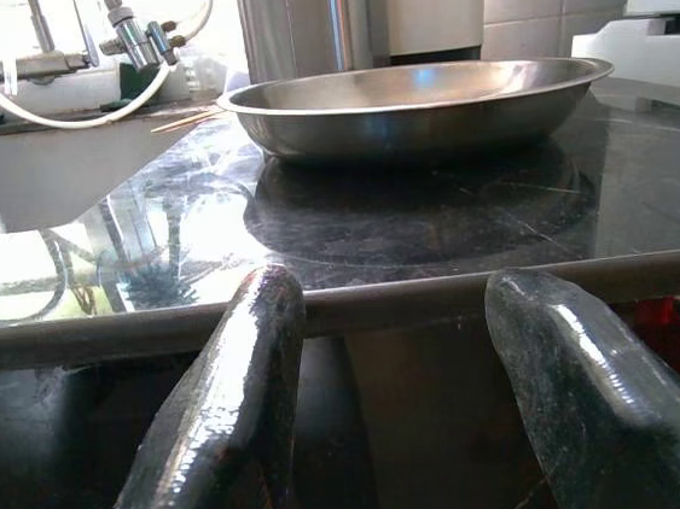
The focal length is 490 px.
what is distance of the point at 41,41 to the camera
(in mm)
558
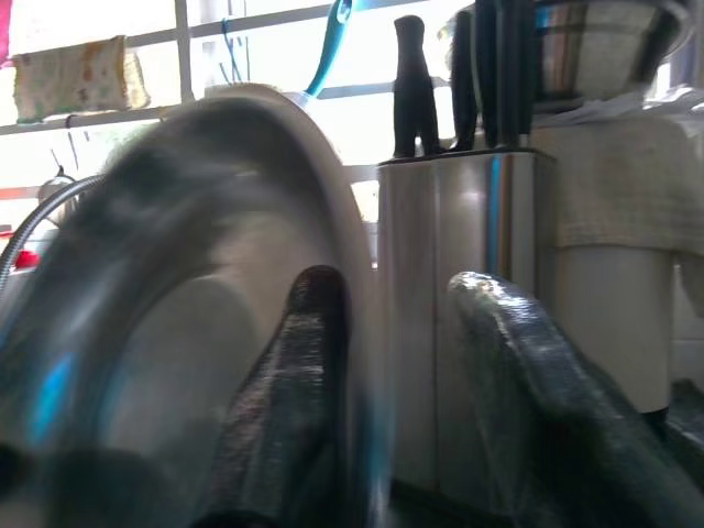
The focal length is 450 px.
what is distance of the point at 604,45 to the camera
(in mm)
334
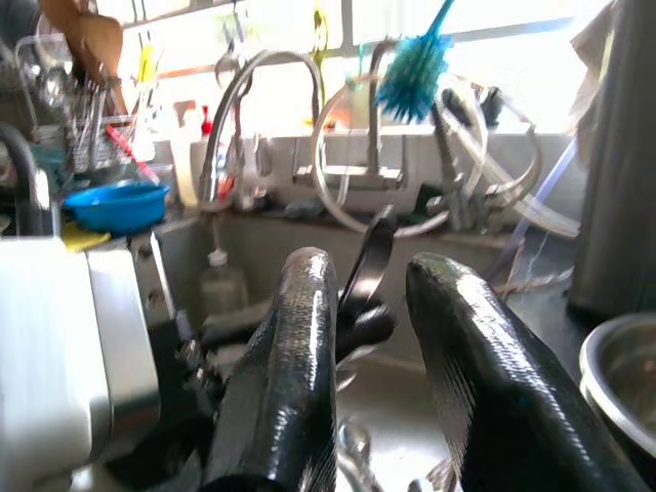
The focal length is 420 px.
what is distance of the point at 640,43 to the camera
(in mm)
265
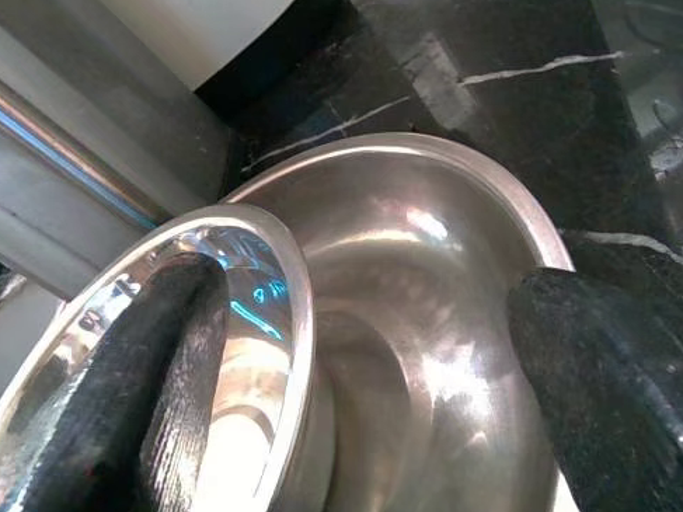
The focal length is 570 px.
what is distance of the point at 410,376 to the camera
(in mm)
164
